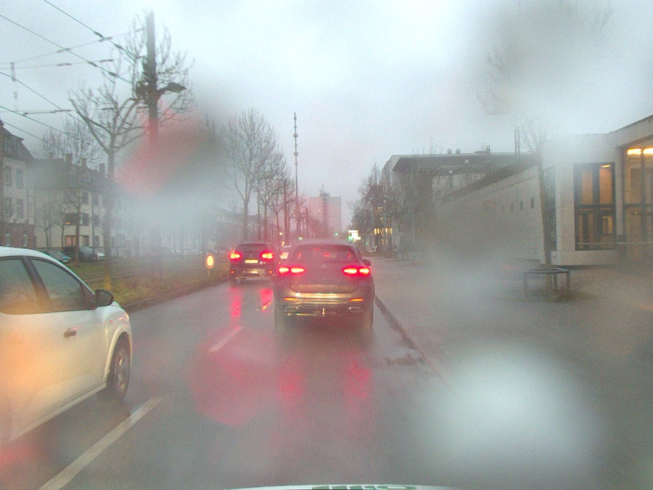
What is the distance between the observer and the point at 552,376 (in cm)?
731

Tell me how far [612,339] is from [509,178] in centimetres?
3795

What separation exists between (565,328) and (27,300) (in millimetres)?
8696

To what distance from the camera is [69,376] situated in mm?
5149

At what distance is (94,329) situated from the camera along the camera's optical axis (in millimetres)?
5670

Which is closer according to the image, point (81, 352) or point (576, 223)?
point (81, 352)

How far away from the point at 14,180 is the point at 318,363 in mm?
76463

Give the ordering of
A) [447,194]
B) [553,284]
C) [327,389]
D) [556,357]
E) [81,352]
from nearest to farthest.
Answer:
1. [81,352]
2. [556,357]
3. [327,389]
4. [553,284]
5. [447,194]

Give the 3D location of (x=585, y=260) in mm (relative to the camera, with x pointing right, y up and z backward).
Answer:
(11174, -625, -28433)

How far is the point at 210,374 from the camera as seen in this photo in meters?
8.04

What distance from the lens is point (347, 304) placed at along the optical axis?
448 inches

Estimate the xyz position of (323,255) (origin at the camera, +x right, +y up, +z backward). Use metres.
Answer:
(-0.05, -0.18, -11.44)

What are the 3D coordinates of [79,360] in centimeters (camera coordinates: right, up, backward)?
(-197, -88, -529)

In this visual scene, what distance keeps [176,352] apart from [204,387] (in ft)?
8.69

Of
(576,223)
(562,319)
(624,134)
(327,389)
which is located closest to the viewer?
(327,389)

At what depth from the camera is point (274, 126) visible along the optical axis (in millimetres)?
43833

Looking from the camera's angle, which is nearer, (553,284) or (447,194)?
(553,284)

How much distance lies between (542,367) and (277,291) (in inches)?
196

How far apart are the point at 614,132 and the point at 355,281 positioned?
2138 cm

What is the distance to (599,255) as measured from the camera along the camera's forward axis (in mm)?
28409

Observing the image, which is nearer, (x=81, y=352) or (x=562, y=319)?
(x=81, y=352)

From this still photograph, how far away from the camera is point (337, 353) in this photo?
1131 cm

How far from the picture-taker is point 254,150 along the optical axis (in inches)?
1609
